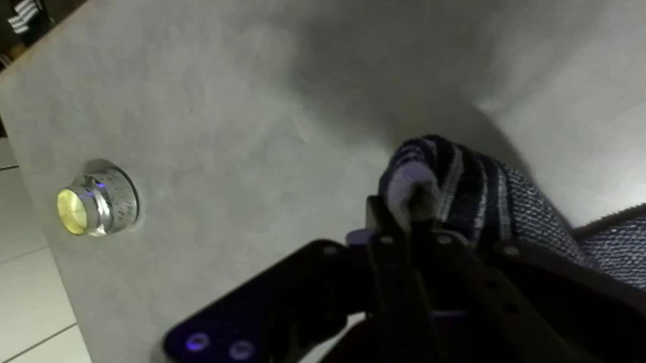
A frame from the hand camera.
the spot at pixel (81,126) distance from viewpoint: 511 millimetres
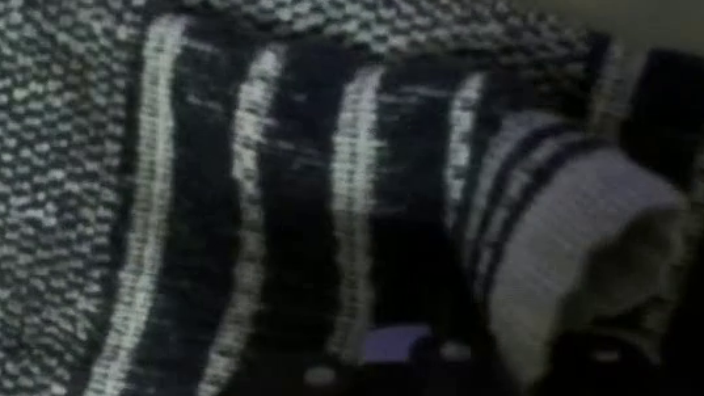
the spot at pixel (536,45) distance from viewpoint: 176 millimetres
